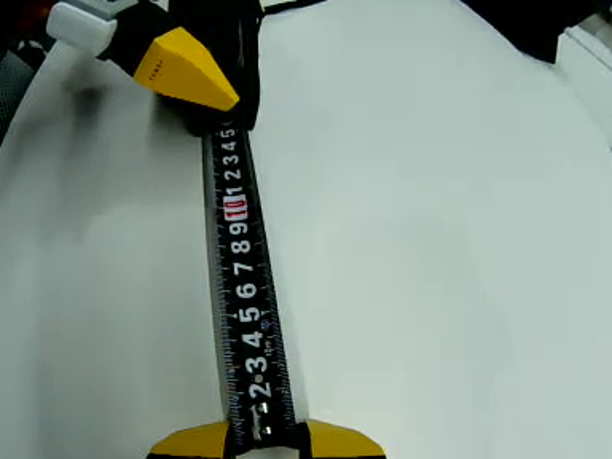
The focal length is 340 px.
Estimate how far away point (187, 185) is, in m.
0.170
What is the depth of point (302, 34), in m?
0.226
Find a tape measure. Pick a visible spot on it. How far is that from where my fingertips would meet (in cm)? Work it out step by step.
Where the fingertips would meet: pixel (277, 408), depth ≈ 12.5 cm
Tape measure: pixel (249, 332), depth ≈ 11.9 cm
Forward = object depth − fingertip depth = 11.9 − 12.5 = -0.6 cm
Right of the fingertips ≈ -1.0 cm
Down from the fingertips ≈ -3.4 cm
Distance = √(forward² + right² + down²) = √((-0.6)² + (-1.0)² + (-3.4)²) = 3.6 cm
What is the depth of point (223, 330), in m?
0.120
